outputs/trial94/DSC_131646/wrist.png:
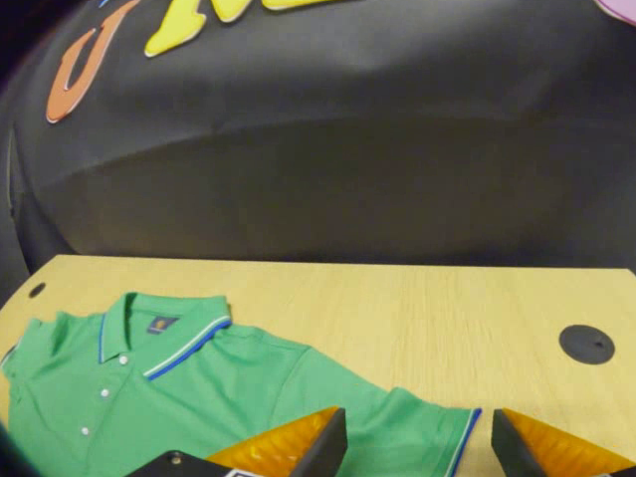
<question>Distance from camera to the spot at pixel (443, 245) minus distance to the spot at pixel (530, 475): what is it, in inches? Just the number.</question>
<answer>11.1</answer>
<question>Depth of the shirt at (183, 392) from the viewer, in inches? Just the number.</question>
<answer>8.5</answer>
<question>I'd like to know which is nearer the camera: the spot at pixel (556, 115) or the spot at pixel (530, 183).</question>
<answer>spot at pixel (556, 115)</answer>
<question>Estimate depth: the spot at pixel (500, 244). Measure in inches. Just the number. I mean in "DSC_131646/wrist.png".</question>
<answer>12.6</answer>
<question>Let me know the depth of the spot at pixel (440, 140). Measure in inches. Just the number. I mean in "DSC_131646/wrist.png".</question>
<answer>11.3</answer>
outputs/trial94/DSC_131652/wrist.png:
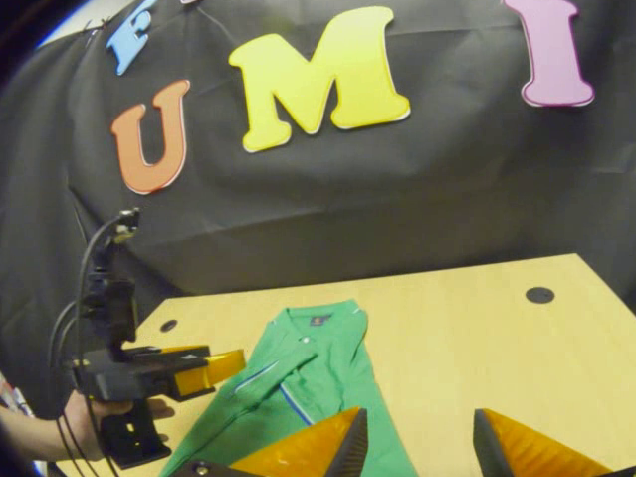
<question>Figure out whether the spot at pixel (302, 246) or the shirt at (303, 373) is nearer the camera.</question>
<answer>shirt at (303, 373)</answer>
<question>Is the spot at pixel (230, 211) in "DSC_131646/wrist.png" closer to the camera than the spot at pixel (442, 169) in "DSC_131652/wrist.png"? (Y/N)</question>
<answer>Y</answer>
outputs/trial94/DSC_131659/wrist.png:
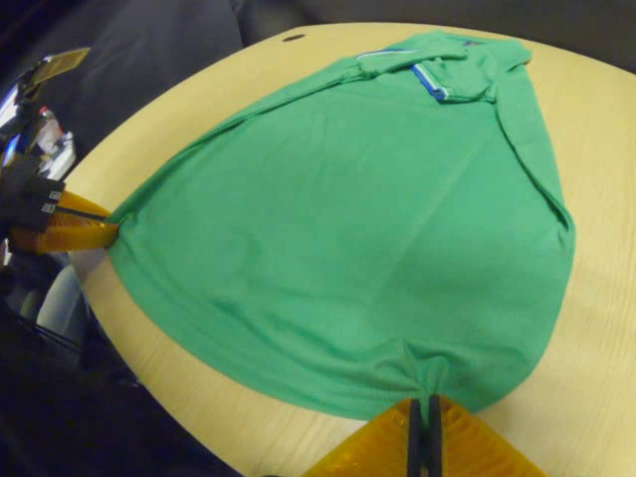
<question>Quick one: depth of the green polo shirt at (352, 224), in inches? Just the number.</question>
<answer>7.8</answer>
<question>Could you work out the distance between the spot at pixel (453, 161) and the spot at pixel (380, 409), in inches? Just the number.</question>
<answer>7.4</answer>
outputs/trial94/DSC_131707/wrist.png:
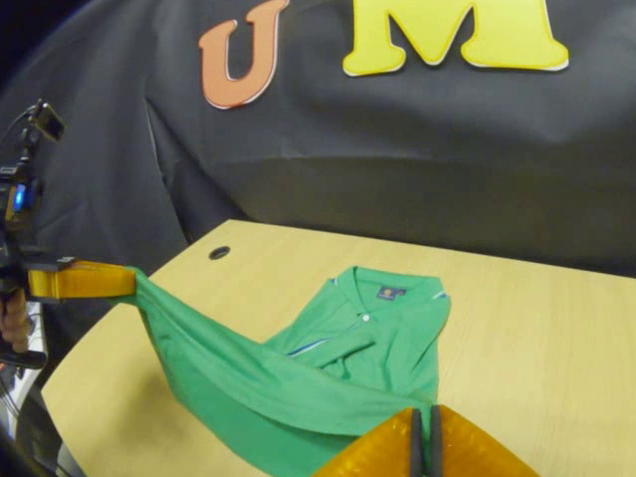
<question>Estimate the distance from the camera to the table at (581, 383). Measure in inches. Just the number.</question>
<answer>8.3</answer>
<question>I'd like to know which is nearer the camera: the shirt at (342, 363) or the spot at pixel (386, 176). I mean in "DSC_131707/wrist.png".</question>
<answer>shirt at (342, 363)</answer>
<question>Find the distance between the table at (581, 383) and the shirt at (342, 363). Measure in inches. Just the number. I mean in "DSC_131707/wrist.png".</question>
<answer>10.8</answer>
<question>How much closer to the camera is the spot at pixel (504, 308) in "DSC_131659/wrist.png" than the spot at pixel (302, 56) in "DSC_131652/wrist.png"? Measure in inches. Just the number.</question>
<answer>17.0</answer>
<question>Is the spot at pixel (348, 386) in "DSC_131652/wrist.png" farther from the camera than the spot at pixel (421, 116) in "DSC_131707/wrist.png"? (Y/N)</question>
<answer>N</answer>
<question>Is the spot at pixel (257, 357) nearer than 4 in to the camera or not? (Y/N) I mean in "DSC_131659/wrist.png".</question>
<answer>N</answer>
